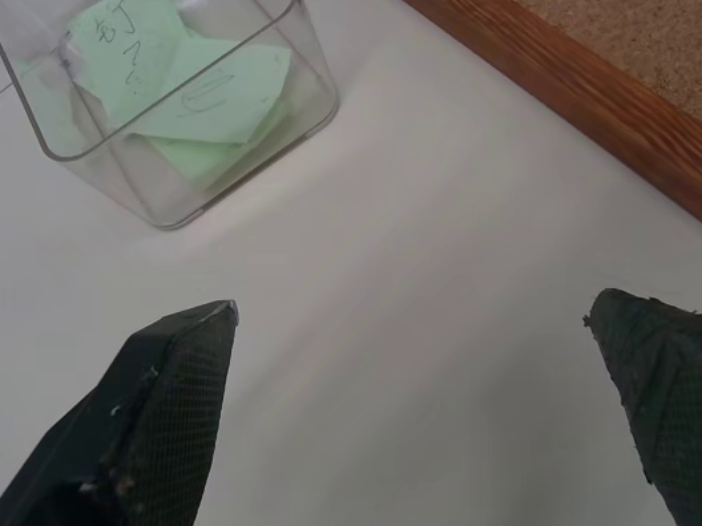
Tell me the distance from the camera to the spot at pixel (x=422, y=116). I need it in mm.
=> 201mm
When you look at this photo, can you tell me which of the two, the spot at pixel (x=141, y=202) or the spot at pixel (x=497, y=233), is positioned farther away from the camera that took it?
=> the spot at pixel (x=141, y=202)
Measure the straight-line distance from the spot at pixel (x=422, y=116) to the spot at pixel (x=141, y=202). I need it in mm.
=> 112mm
